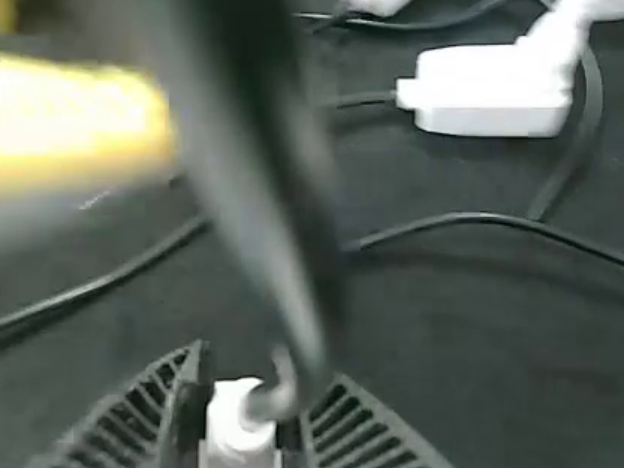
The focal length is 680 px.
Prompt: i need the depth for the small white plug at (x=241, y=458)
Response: about 116 mm

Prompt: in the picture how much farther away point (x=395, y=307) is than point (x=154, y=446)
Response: about 122 mm

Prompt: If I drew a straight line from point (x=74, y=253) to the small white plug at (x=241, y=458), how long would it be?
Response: about 140 mm

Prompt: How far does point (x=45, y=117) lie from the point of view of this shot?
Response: about 77 mm

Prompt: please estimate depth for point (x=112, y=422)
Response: about 98 mm

